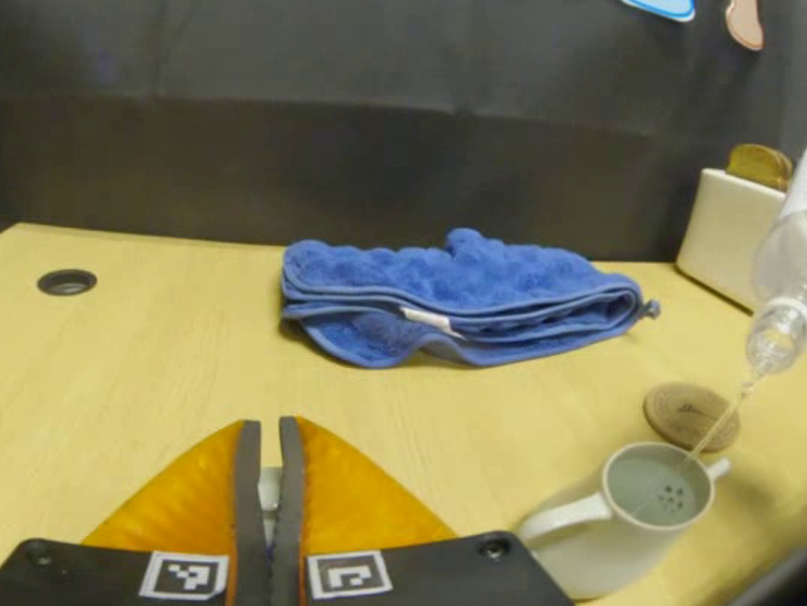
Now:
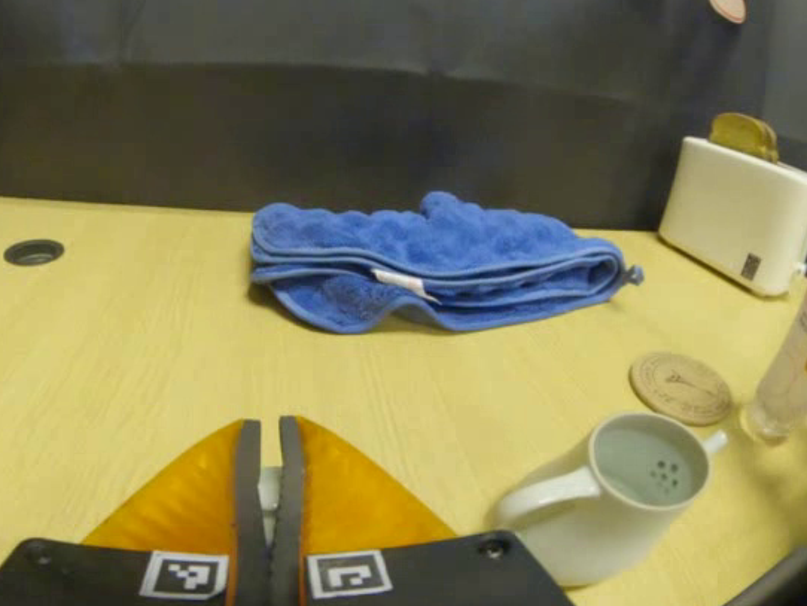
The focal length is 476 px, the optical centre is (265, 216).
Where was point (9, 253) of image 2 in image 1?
[42, 282]
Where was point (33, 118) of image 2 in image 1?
[66, 147]
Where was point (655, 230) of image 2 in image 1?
[673, 261]
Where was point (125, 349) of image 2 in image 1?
[162, 381]
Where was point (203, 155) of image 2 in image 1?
[234, 189]
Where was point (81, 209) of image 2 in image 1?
[113, 239]
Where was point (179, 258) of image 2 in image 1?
[211, 291]
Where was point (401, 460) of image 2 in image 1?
[426, 490]
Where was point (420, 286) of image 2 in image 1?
[447, 323]
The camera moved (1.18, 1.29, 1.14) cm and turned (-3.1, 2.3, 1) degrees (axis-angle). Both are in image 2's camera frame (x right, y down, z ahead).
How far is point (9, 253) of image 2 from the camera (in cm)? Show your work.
Match in image 1: (42, 282)
Lens distortion: too large to triangulate
Estimated depth ≈ 41.7 cm
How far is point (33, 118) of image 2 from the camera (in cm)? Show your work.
Match in image 1: (66, 147)
Lens distortion: too large to triangulate
Estimated depth ≈ 50.1 cm
